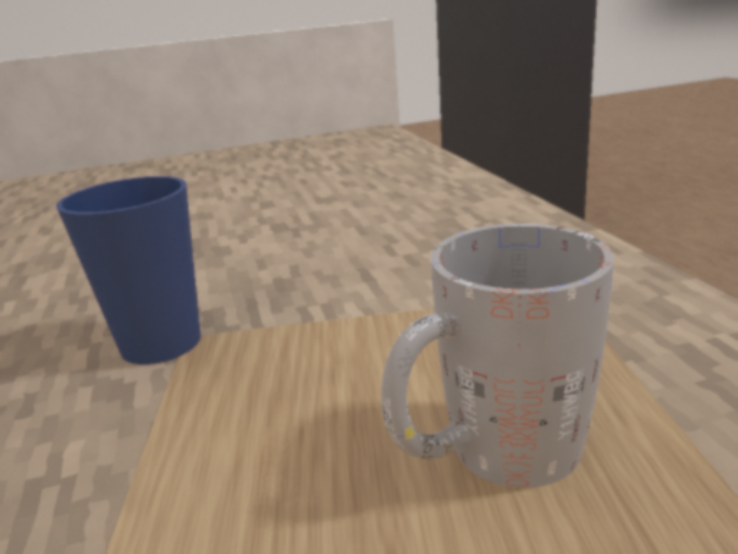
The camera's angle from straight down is 66 deg.
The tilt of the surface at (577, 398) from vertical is 4 deg.
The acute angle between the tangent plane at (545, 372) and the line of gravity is 3 deg.
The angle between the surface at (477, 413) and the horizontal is 85 deg.
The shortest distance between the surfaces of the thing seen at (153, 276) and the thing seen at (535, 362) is 165 mm.
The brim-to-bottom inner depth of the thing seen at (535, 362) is 89 mm.
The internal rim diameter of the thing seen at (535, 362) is 64 mm.
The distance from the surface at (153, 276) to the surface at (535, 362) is 226 mm.
